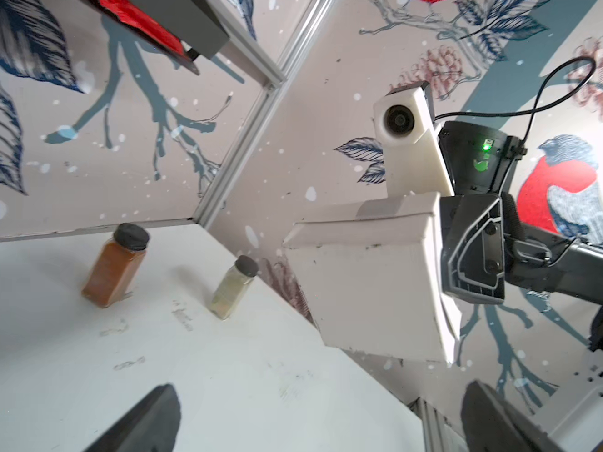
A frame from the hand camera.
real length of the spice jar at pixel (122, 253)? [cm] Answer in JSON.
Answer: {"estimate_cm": 11.4}
